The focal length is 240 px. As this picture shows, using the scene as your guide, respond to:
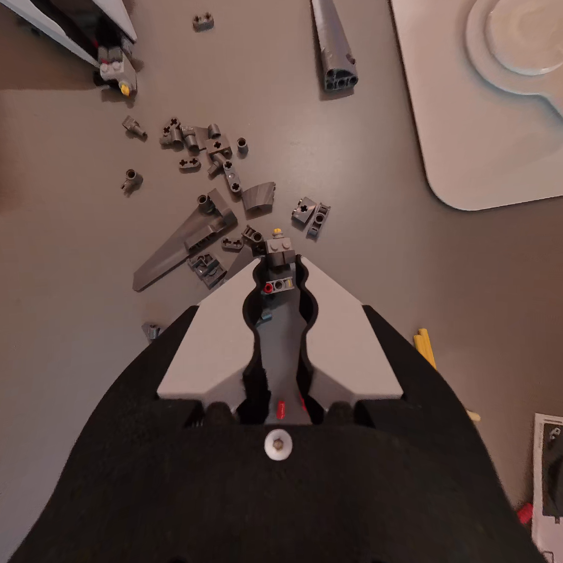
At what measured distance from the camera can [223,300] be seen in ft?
0.315

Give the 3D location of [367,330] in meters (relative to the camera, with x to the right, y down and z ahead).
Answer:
(0.030, 0.017, 0.083)

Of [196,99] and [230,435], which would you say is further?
[196,99]

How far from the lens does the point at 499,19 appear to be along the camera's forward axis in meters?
0.160

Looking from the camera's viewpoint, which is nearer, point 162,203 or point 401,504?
point 401,504

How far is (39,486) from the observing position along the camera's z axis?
0.157 metres

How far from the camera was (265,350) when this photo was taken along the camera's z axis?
0.163m

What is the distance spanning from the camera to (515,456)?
6.20 inches

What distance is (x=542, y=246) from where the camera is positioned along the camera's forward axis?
0.165 m

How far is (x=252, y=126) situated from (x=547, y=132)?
0.679 feet

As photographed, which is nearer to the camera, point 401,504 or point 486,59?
point 401,504

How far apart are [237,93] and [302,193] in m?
0.088

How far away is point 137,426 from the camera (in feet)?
0.183

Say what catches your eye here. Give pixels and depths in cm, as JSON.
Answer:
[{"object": "small grey brick assembly", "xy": [279, 252], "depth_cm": 14.1}, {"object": "grey wing plate", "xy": [182, 243], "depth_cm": 16.4}]

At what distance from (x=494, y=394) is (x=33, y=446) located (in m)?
0.313

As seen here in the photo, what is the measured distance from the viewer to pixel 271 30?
6.84 inches

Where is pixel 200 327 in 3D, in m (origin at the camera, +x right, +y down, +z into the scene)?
(-0.028, 0.016, 0.083)

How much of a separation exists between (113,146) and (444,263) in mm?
250
